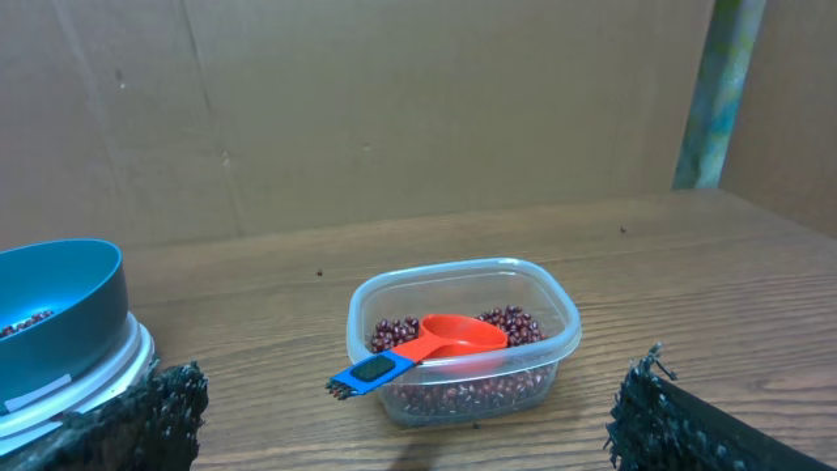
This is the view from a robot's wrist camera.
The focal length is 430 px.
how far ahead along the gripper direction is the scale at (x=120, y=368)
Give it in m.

The forward distance from the fingertips along the gripper's axis to the scale at (x=120, y=368) is 0.187 m.

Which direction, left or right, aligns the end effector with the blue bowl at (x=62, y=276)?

To grasp the blue bowl at (x=62, y=276), the jaws have to slide left.

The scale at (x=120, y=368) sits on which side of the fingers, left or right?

For alignment with the scale at (x=120, y=368), the direction of travel is left.

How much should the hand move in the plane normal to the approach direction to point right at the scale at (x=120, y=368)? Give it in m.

The alignment correction needed for the scale at (x=120, y=368) in the tool frame is 0.236 m left and 0.166 m down.

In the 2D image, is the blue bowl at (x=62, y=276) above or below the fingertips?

The blue bowl at (x=62, y=276) appears above the fingertips in the 2D image.

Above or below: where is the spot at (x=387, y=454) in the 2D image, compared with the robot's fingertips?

In the 2D image, the spot at (x=387, y=454) is below the robot's fingertips.

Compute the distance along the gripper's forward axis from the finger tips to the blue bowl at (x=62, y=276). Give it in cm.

Only counting the approach direction, the blue bowl at (x=62, y=276) is forward of the fingertip plane by 26.2 cm.

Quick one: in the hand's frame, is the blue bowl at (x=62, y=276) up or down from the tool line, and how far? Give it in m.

For the arm to point straight at the blue bowl at (x=62, y=276), its up/down shift in the gripper's frame is 0.126 m down.

